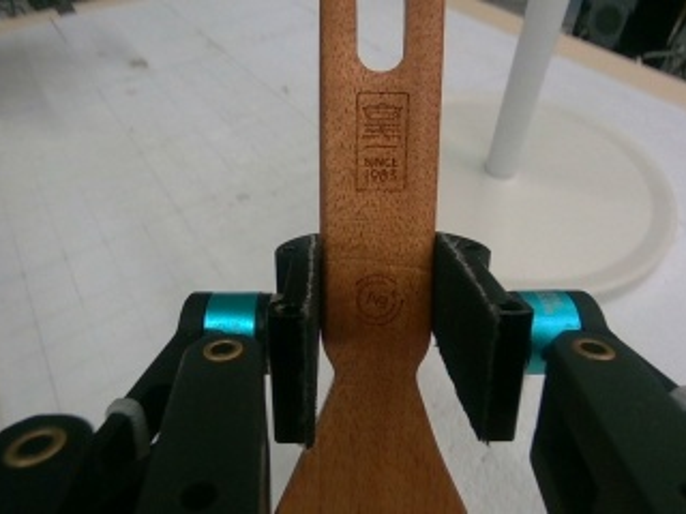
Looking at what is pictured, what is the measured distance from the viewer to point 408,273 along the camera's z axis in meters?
0.093

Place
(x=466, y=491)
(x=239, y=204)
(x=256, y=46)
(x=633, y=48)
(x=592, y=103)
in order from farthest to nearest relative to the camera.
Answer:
(x=633, y=48), (x=256, y=46), (x=592, y=103), (x=239, y=204), (x=466, y=491)

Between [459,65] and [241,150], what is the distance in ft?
0.742

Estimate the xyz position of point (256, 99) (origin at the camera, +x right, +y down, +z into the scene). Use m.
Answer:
(-0.074, -0.134, 0.392)

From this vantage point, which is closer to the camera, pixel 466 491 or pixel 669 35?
pixel 466 491

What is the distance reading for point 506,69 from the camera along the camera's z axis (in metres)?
0.424

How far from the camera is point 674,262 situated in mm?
266

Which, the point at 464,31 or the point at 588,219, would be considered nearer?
the point at 588,219

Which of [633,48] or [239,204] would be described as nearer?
[239,204]

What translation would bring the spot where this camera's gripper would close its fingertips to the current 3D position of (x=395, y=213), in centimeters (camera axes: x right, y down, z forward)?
(0.4, -1.5, -2.3)

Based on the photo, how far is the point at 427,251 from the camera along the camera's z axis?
0.092 meters

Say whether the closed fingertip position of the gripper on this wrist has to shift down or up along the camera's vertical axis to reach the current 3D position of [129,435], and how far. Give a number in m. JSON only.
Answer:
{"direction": "down", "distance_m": 0.017}

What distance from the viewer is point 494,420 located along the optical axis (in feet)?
0.251

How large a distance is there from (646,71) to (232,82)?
0.369 metres

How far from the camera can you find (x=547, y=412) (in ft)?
0.234

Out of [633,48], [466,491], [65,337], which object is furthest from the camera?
[633,48]

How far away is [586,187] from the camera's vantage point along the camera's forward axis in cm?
29.0

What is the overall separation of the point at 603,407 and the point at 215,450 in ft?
0.148

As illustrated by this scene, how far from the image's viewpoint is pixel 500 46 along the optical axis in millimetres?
458

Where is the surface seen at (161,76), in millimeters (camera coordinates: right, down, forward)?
(-168, -168, 425)

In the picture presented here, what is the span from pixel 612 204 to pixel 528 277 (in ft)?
0.283

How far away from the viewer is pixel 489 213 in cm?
27.3

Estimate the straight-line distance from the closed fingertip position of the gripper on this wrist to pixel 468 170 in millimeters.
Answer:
212

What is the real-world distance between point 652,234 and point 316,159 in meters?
0.211

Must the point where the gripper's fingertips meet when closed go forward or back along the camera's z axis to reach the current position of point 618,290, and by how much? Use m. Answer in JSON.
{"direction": "forward", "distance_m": 0.140}

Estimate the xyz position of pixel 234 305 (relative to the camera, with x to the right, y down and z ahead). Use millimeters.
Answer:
(-19, 9, 83)

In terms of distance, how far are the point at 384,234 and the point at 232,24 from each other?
1.641 feet
